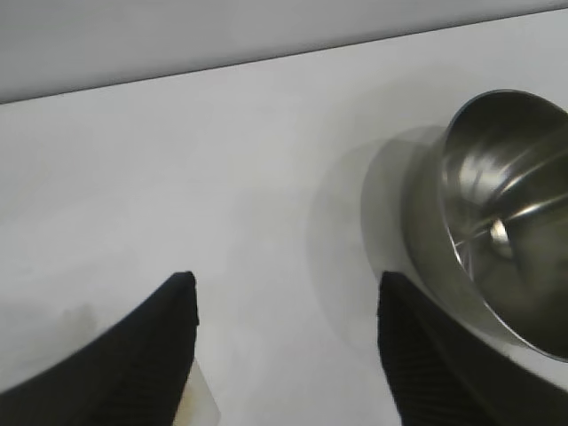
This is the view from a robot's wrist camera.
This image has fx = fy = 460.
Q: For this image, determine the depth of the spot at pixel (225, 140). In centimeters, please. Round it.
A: The spot at pixel (225, 140) sits about 38 cm away.
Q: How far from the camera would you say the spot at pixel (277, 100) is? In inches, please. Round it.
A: Somewhere near 16 in.
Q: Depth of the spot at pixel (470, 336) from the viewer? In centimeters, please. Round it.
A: 9 cm, roughly.
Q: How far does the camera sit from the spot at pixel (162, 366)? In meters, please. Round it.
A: It's about 0.09 m away.
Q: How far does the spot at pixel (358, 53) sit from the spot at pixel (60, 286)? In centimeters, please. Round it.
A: Roughly 35 cm.
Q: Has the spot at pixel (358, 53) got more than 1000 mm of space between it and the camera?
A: no
